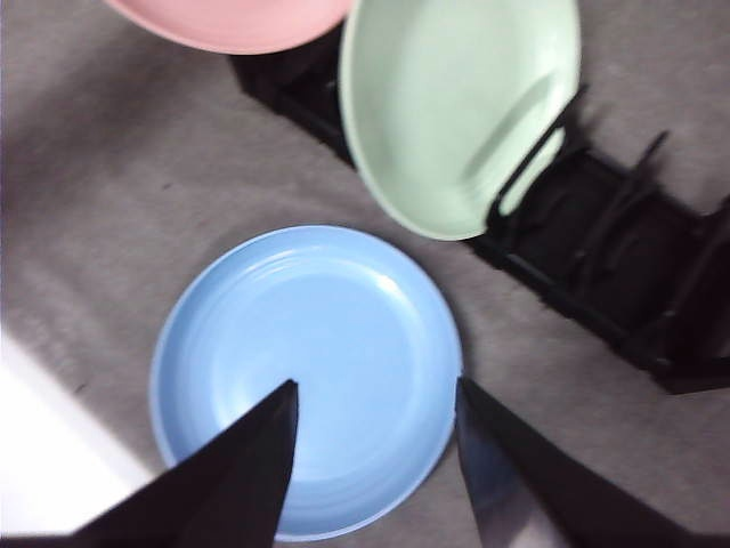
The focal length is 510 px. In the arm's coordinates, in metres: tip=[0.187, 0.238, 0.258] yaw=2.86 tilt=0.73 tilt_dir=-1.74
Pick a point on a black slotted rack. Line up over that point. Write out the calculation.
Black slotted rack: pixel (616, 252)
Spot straight below the gripper: (406, 438)
Offset right in the picture ≈ 0.149 m
Offset up in the picture ≈ 0.126 m
Picture right, in the arm's axes = (cos(yaw), sin(yaw)) = (cos(2.86), sin(2.86)) = (-0.961, 0.278)
Picture up, in the arm's axes = (-sin(yaw), cos(yaw)) = (-0.278, -0.961)
Move = offset right · picture right + offset up · picture up = 0.149 · (-0.961, 0.278) + 0.126 · (-0.278, -0.961) = (-0.178, -0.080) m
New position = tip + move = (0.187, 0.238) + (-0.178, -0.080) = (0.009, 0.158) m
Length of the move = √((-0.178)² + (-0.080)²) = 0.195 m
Already lined up (within 0.02 m)? 0.195 ≥ 0.02, so no
